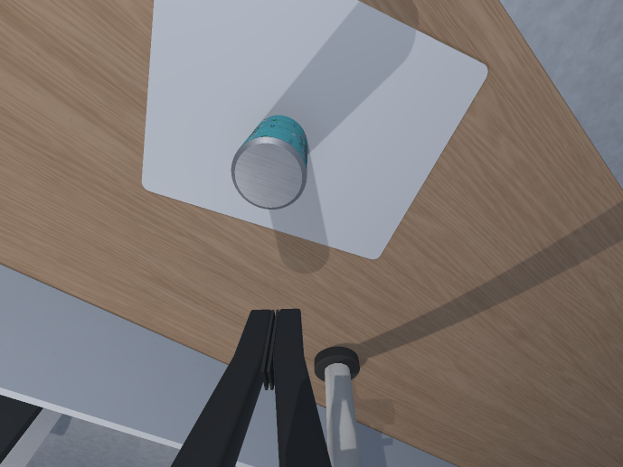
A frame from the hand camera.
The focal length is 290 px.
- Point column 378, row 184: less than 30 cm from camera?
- no
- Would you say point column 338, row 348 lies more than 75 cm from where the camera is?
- no
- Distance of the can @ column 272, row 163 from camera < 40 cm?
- yes
